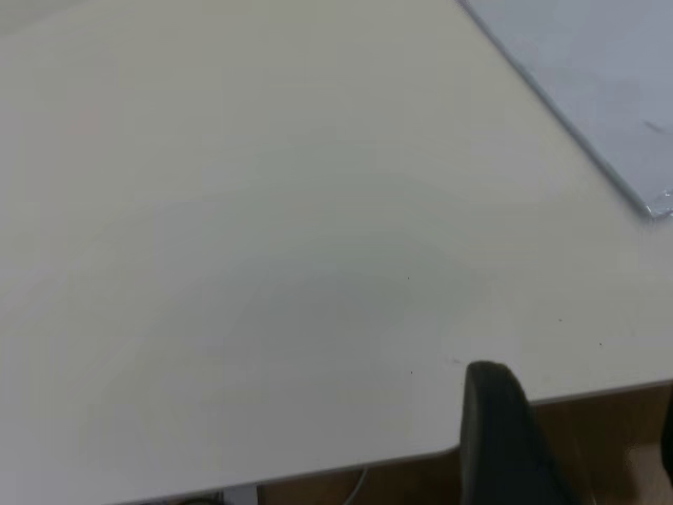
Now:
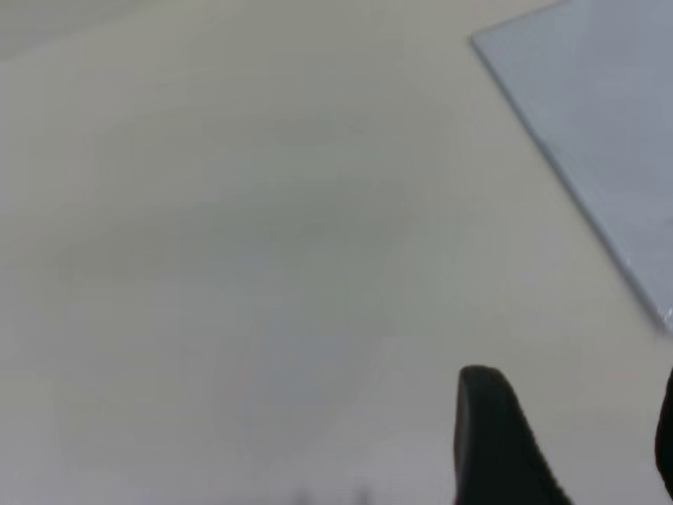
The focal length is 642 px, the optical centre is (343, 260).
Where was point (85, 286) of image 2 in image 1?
[90, 219]
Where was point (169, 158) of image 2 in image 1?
[163, 104]
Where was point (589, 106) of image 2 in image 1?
[553, 30]
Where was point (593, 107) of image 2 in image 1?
[557, 30]
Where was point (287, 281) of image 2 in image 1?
[279, 202]
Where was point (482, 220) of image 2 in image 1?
[460, 136]
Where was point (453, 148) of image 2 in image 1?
[429, 76]
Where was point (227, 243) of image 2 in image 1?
[221, 173]
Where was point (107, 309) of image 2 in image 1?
[111, 238]
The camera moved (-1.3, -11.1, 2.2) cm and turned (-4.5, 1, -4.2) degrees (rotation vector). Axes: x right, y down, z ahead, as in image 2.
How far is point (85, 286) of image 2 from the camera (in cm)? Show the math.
In image 1: (90, 219)
Lens distortion: small
With the camera's turn undone = (90, 219) rotated by (4.5, -1, 4.2) degrees = (80, 148)
Parallax in y = 148 − 286 = -138 px
Pixels from centre = 148 − 260 = -112 px
Depth = (focal length × move down − pixels from centre × move ahead) / parallax = (642 × (-11.1) − (-112) × 2.2) / (-138) = (-7126.2 − (-246.4)) / (-138) = -6879.8 / (-138) = 49.9 cm
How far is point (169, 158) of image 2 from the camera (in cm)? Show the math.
In image 1: (163, 104)
Lens distortion: small
With the camera's turn undone = (163, 104) rotated by (4.5, -1, 4.2) degrees = (161, 35)
Parallax in y = 35 − 158 = -123 px
Pixels from centre = 35 − 260 = -225 px
Depth = (focal length × move down − pixels from centre × move ahead) / parallax = (642 × (-11.1) − (-225) × 2.2) / (-123) = (-7126.2 − (-495)) / (-123) = -6631.2 / (-123) = 53.9 cm
